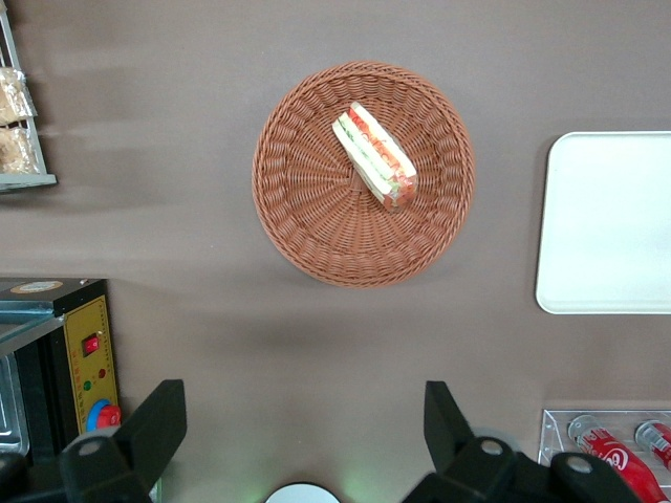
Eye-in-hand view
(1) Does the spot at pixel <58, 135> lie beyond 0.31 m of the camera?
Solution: Yep
